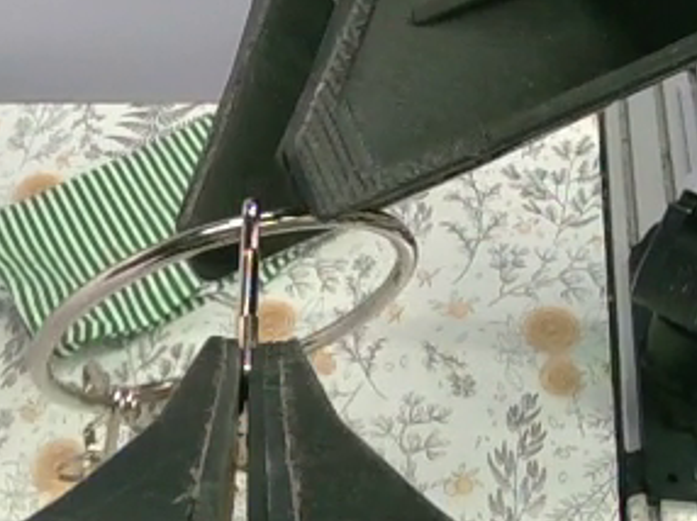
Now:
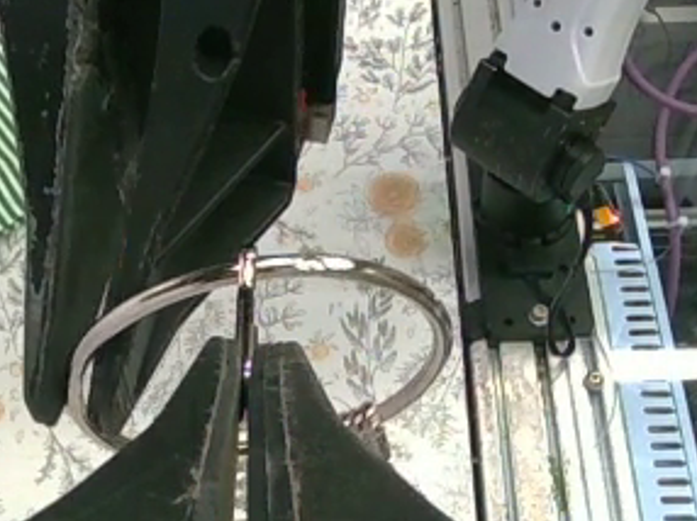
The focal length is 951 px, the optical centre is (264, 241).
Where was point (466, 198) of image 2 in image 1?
[629, 342]
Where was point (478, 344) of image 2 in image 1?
[637, 499]
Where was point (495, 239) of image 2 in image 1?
[661, 388]
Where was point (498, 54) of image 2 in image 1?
[690, 195]
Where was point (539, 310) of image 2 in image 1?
out of view
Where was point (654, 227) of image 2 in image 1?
out of view
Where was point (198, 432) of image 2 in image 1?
on the gripper
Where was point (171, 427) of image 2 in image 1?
on the gripper
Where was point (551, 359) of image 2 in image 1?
out of view
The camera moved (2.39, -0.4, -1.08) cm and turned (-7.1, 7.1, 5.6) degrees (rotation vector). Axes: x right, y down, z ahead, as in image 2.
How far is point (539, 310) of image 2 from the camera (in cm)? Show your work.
In image 1: out of view, so can't triangulate
Estimated depth: about 62.3 cm
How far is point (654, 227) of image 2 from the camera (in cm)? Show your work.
In image 1: out of view, so can't triangulate
Estimated depth: about 66.4 cm
